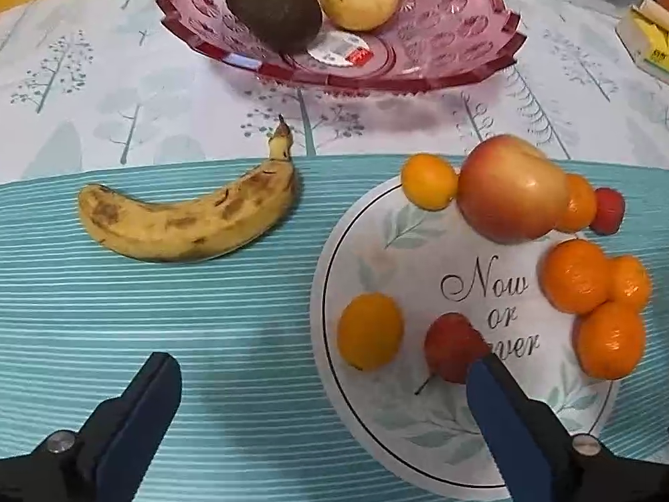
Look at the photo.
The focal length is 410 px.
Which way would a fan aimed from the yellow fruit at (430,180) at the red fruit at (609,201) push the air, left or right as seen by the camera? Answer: right
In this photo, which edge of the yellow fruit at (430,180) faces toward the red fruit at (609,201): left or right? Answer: right
